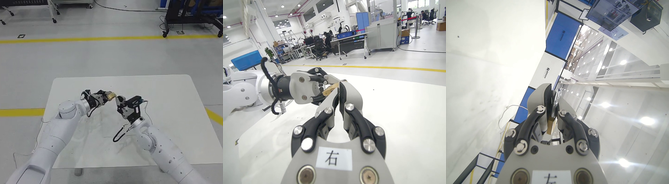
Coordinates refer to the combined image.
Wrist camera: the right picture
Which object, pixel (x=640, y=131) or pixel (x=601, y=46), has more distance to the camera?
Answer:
pixel (x=601, y=46)
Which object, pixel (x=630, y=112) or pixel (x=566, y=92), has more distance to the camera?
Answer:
pixel (x=566, y=92)
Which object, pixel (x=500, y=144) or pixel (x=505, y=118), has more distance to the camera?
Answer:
pixel (x=500, y=144)
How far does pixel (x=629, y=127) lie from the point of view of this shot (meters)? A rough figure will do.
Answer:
5.3
